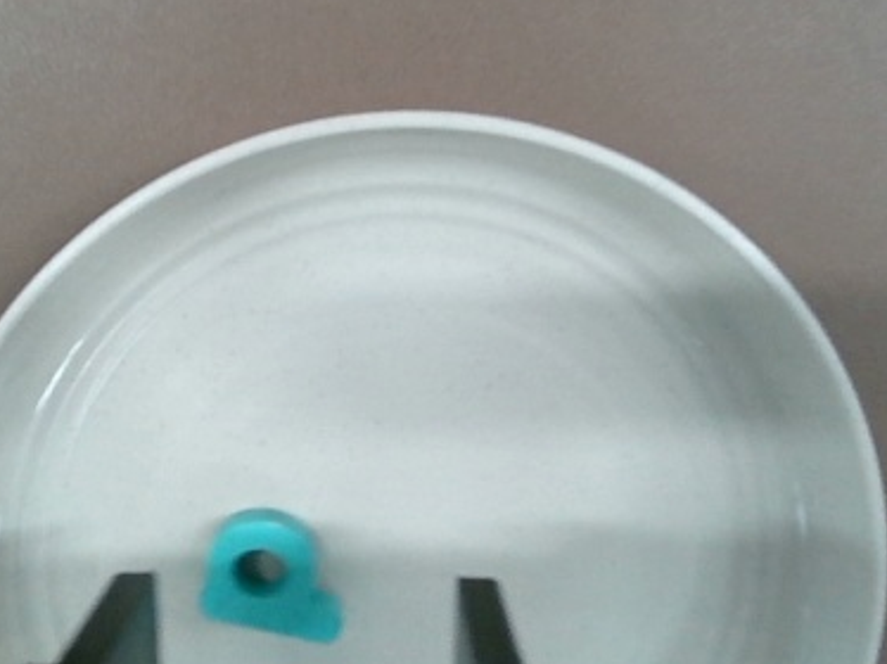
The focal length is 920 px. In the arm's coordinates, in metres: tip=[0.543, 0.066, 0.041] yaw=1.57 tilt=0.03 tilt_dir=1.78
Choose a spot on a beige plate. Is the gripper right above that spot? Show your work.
Beige plate: at (558, 340)
Spot straight below the gripper: (314, 557)
Gap right in the picture ≈ 0.053 m
Gap up in the picture ≈ 0.045 m
Picture right, in the arm's axes = (cos(yaw), sin(yaw)) = (cos(1.57), sin(1.57)) = (0.001, 1.000)
Picture up, in the arm's axes = (-sin(yaw), cos(yaw)) = (-1.000, 0.001)
Move = gap right × picture right + gap up × picture up = 0.053 × (0.001, 1.000) + 0.045 × (-1.000, 0.001) = (-0.045, 0.053) m
New position = tip + move = (0.543, 0.066) + (-0.045, 0.053) = (0.498, 0.119) m
Distance to move = √((-0.045)² + 0.053²) = 0.070 m
Lined up (within 0.02 m)? 0.070 ≥ 0.02, so no
